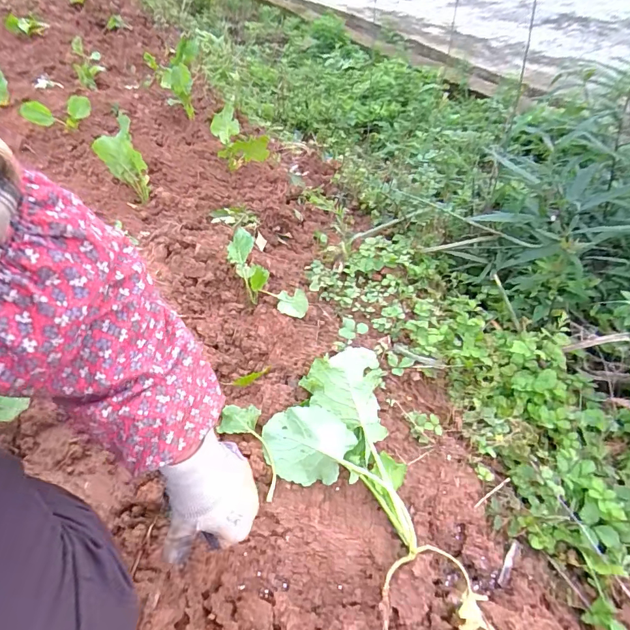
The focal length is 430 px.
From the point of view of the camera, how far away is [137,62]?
2025 mm

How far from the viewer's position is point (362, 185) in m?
1.278

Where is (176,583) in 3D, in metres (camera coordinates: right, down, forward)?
(-0.141, 0.272, 0.434)

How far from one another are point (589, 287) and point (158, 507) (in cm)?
88.8

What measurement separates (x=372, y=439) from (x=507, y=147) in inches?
39.88

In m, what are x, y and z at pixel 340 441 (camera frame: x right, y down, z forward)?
(0.030, 0.150, 0.506)

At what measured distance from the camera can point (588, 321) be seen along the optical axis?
2.872 feet

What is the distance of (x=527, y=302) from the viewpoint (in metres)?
0.889

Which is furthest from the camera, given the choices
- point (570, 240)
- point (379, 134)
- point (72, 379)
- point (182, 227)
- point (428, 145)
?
point (379, 134)

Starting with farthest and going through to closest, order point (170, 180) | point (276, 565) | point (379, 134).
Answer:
point (379, 134)
point (170, 180)
point (276, 565)

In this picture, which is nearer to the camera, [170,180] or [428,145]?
[170,180]

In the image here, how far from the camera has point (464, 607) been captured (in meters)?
0.432

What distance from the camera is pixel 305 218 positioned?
1.093 metres

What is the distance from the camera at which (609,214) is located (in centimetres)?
104.6

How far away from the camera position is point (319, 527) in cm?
49.0

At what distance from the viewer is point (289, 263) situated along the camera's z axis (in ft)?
3.045

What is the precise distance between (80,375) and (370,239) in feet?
2.775

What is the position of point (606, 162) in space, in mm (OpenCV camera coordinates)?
(705, -368, 1033)

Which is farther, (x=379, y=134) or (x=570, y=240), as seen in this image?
(x=379, y=134)

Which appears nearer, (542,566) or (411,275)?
(542,566)

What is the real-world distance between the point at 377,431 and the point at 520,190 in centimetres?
86.1

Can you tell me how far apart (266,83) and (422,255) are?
6.512 ft

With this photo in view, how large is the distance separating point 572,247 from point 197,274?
698mm
